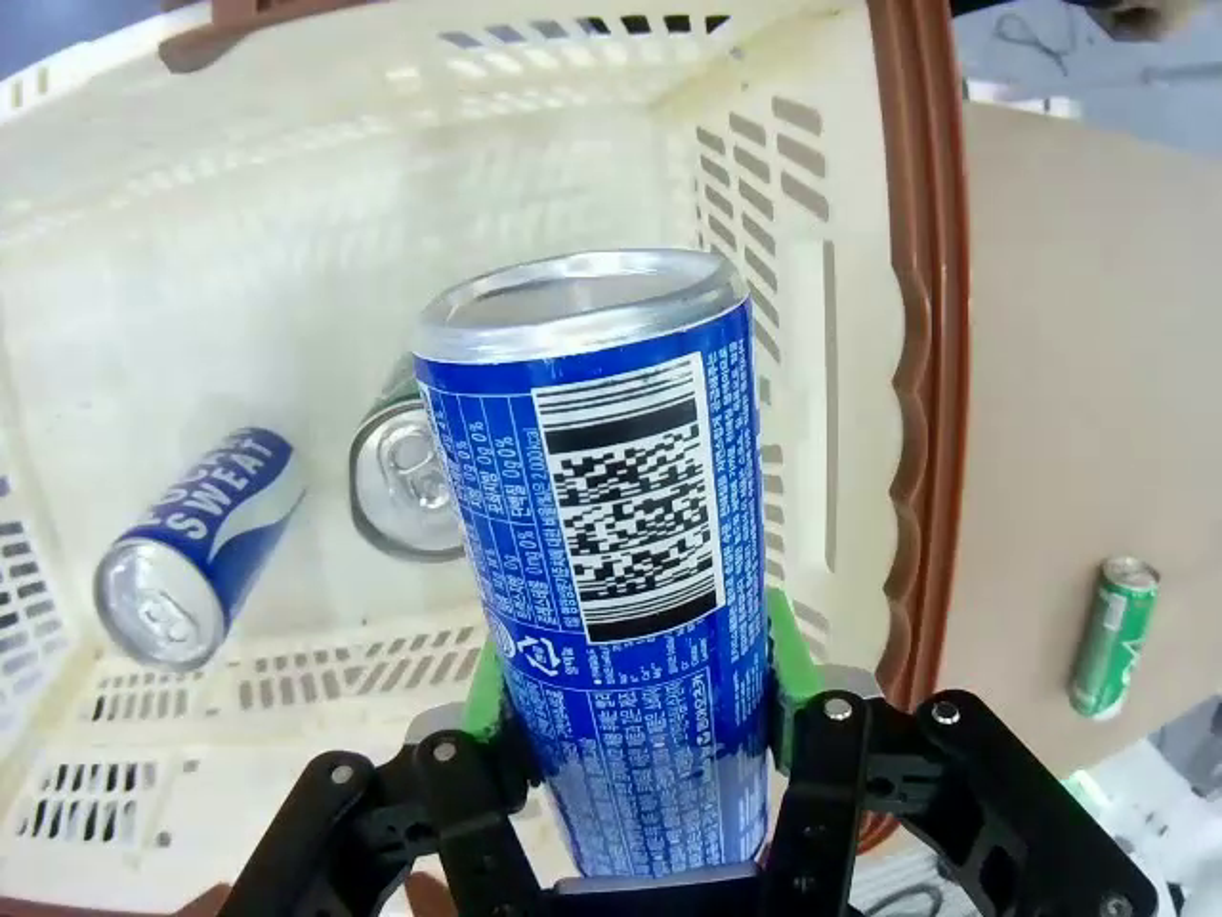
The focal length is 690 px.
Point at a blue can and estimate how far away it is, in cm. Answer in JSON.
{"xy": [611, 574], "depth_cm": 10.1}
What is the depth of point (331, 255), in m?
0.289
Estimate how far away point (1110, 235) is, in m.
0.363
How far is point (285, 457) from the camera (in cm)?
30.0
